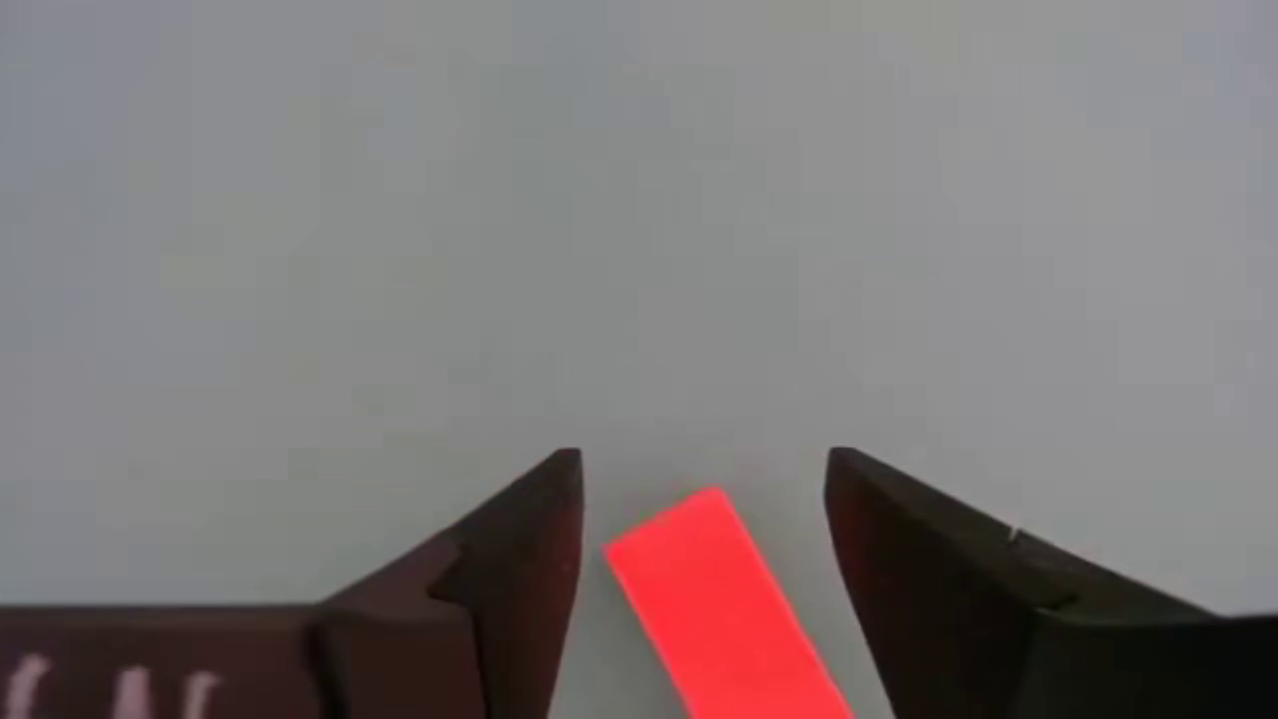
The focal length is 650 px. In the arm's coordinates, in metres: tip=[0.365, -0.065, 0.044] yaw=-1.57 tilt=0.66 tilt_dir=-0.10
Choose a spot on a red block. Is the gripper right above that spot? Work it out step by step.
Red block: pixel (721, 620)
Where the gripper would land: (670, 499)
Gap right in the image ≈ 0.008 m
Gap up in the image ≈ -0.026 m
Image right, in the arm's axes = (cos(yaw), sin(yaw)) = (cos(-1.57), sin(-1.57)) = (0.001, -1.000)
Image up, in the arm's axes = (-sin(yaw), cos(yaw)) = (1.000, 0.001)
Move = gap right * image right + gap up * image up = 0.008 * (0.001, -1.000) + (-0.026) * (1.000, 0.001) = (-0.026, -0.008) m
New position = tip + move = (0.365, -0.065) + (-0.026, -0.008) = (0.339, -0.073) m
Distance to move = sqrt((-0.026)^2 + (-0.008)^2) = 0.027 m
Lined up (within 0.02 m)? 0.027 >= 0.02, so no
